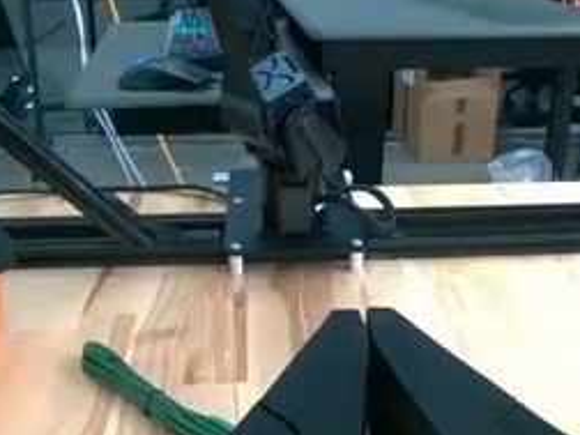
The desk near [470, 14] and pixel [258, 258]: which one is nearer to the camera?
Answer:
pixel [258, 258]
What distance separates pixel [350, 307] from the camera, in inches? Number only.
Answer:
23.3
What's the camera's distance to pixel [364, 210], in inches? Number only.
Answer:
28.4
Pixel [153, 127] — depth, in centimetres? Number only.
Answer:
98.7
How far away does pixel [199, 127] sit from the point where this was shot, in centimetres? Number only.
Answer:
97.9
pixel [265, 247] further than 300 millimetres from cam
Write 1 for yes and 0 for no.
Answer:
1
